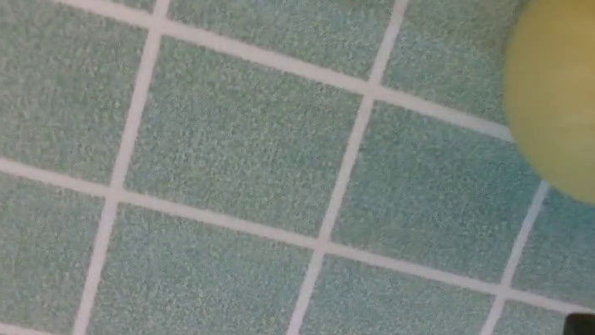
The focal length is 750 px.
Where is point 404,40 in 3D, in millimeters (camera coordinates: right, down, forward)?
(25, -29, 172)

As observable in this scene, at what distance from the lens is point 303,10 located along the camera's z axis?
0.170m

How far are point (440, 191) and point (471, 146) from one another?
1.3 cm

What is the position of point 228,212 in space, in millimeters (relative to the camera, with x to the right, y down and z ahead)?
(-16, 11, 180)

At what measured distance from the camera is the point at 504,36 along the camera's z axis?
0.173m

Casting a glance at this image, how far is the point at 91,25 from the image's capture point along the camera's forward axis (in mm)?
169

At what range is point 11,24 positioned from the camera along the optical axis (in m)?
0.169

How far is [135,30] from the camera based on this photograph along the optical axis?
170 mm

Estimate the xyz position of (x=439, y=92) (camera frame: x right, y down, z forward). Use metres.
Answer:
(0.034, -0.018, 0.175)

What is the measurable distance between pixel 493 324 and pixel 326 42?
8.4cm

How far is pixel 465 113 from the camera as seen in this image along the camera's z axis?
177mm

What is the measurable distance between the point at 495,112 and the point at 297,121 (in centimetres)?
4.8

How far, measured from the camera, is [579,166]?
15.6 cm

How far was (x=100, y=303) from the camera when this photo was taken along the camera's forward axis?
0.184 metres

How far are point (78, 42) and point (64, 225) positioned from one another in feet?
0.137

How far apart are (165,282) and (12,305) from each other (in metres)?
0.035

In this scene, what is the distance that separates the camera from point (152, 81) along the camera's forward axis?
172mm

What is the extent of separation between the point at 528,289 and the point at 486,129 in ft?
0.146
